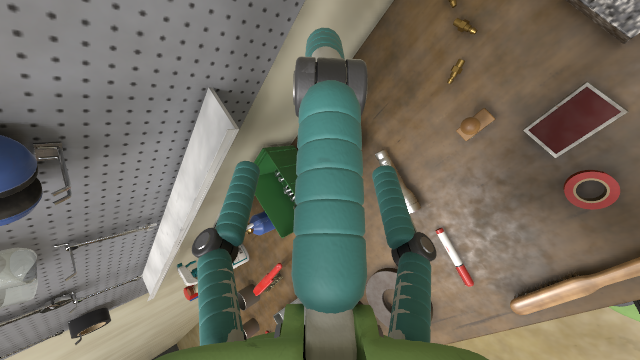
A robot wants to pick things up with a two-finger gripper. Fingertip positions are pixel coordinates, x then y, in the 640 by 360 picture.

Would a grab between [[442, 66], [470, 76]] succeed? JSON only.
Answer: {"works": true}

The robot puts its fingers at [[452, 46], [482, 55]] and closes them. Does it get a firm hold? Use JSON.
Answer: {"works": false, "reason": "misses"}

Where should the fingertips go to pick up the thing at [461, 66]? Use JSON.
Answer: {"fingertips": [[445, 68], [466, 75]]}

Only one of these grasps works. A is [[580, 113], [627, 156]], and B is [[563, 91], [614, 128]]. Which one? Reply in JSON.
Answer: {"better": "B", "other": "finger_hits_object"}

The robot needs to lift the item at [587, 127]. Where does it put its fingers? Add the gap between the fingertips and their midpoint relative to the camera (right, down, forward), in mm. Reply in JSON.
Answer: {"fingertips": [[547, 103], [594, 141]], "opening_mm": 90, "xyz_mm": [412, -96, 423]}

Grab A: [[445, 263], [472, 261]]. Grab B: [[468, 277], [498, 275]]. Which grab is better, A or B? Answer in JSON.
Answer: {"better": "A", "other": "finger_hits_object"}

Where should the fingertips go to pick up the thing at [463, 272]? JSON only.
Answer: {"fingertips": [[444, 258], [464, 254]]}

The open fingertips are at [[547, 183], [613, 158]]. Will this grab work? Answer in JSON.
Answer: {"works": false, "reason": "slips"}

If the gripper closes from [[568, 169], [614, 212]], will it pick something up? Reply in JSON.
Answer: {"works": true}

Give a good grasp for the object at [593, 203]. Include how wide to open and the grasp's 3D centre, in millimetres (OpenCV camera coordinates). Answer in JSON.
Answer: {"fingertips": [[558, 198], [626, 175]], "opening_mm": 86, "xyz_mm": [444, 13, 423]}

